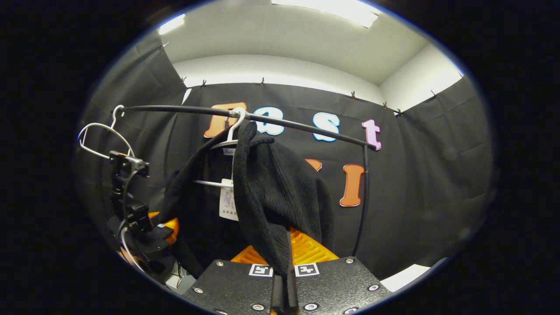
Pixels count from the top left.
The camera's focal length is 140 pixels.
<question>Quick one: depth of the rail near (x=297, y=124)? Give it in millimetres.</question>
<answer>335 millimetres from the camera.</answer>
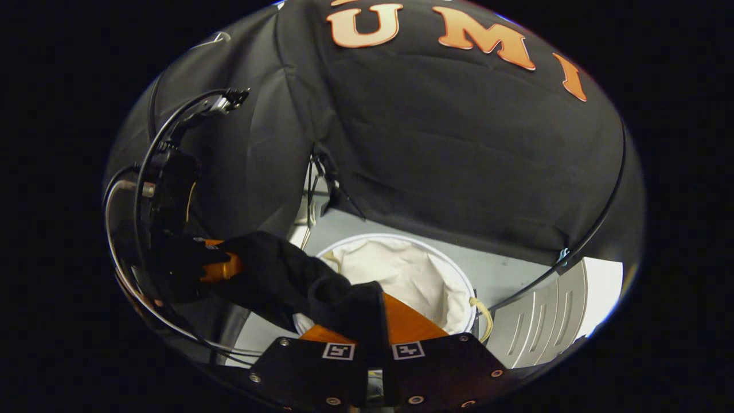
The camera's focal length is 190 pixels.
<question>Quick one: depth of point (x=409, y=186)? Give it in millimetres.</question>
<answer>782 millimetres from the camera.</answer>
